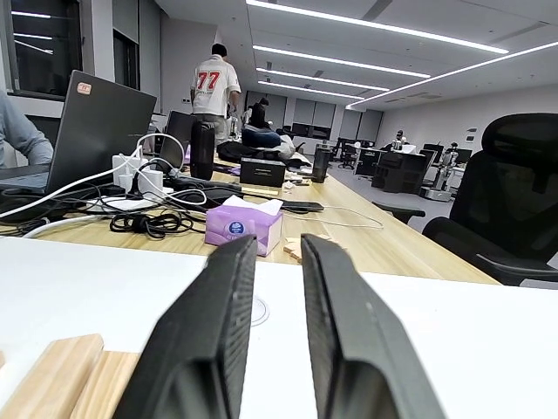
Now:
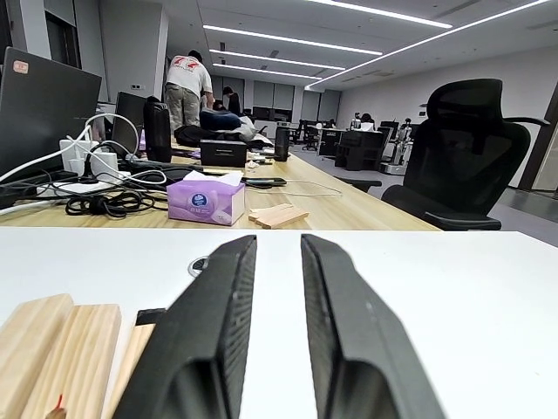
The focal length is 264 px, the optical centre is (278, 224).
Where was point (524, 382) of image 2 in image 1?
out of view
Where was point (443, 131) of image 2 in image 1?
[498, 164]
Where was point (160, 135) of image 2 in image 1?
[204, 153]
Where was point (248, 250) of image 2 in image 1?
on the gripper
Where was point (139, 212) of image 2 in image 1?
[177, 233]
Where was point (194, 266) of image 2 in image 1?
hidden
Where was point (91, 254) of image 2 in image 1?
[128, 281]
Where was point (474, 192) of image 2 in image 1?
[533, 234]
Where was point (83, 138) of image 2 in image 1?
[134, 156]
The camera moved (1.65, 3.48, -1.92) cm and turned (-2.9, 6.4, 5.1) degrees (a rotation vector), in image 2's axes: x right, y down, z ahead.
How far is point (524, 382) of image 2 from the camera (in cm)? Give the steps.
Match in image 1: out of view, so can't triangulate
Estimated depth ≈ 21.2 cm
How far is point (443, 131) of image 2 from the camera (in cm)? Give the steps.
Match in image 1: (498, 164)
Lens distortion: small
With the camera's turn undone = (498, 164) rotated by (2.9, -6.4, -5.1) degrees = (449, 138)
Disparity in y = 138 − 131 = 7 px, too small to triangulate
Estimated depth ≈ 107.4 cm
